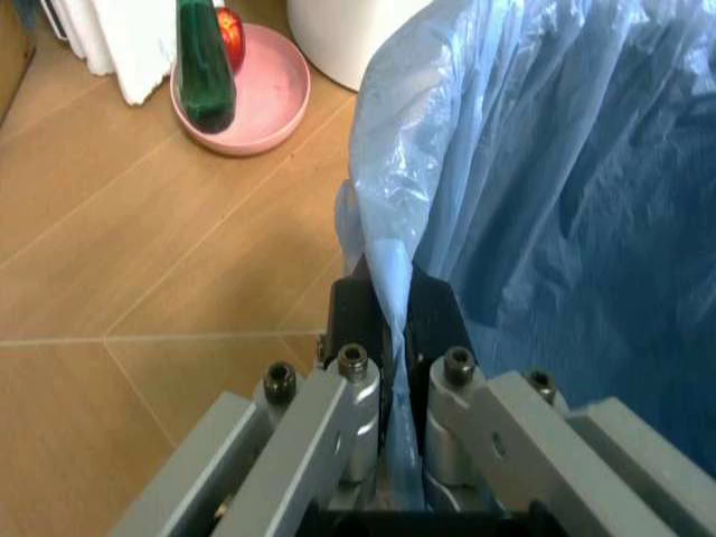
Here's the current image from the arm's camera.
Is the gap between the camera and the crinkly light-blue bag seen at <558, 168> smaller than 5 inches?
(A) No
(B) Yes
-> (A)
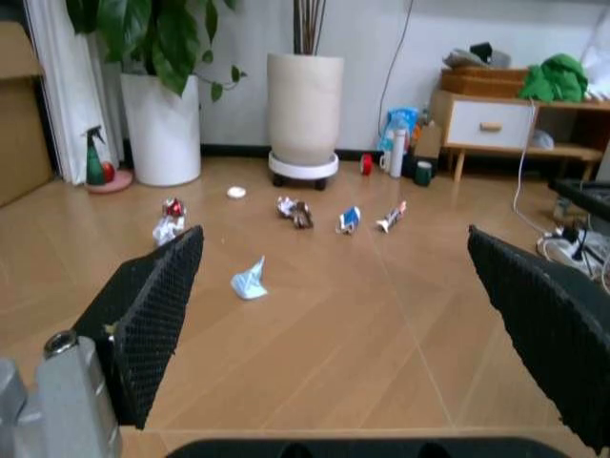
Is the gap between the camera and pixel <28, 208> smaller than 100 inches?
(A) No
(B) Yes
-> (B)
